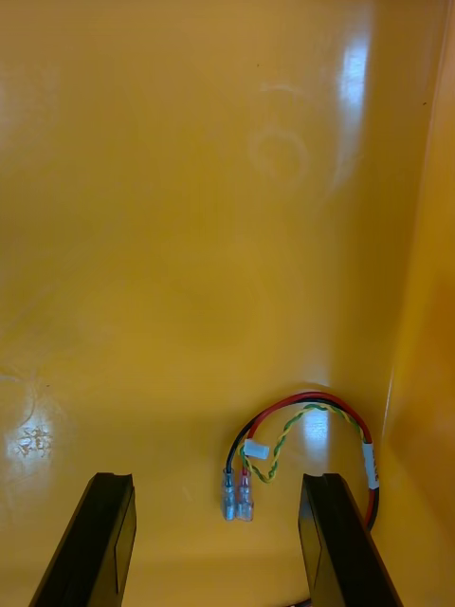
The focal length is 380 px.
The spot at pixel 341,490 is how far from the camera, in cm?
9.4 cm
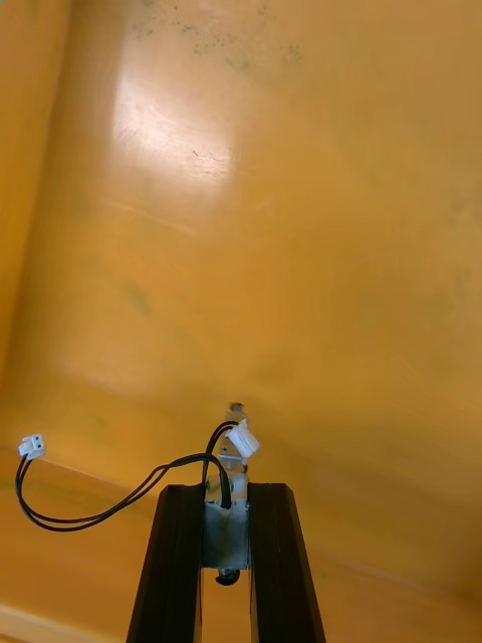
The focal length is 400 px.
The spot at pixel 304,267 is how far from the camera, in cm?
16.6 cm
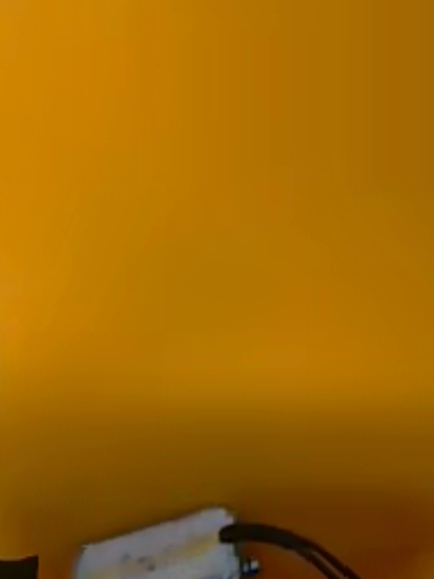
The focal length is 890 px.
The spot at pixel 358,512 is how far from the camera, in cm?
11.1 cm
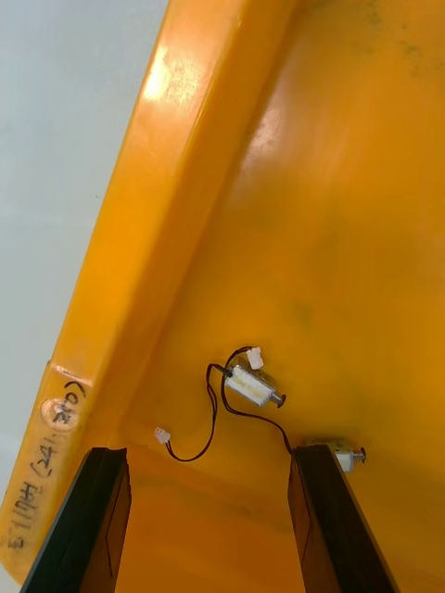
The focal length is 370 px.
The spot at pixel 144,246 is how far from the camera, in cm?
10.9 cm
